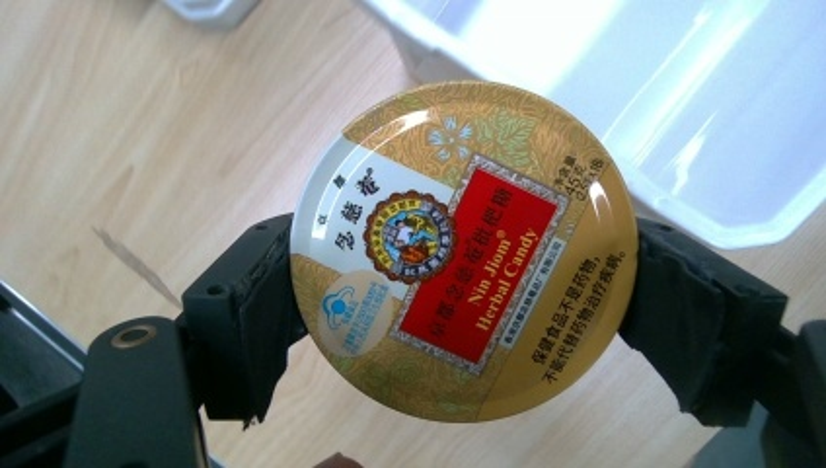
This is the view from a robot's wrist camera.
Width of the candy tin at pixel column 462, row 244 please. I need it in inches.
Roughly 2.7in.
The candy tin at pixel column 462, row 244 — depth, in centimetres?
Roughly 8.3cm.
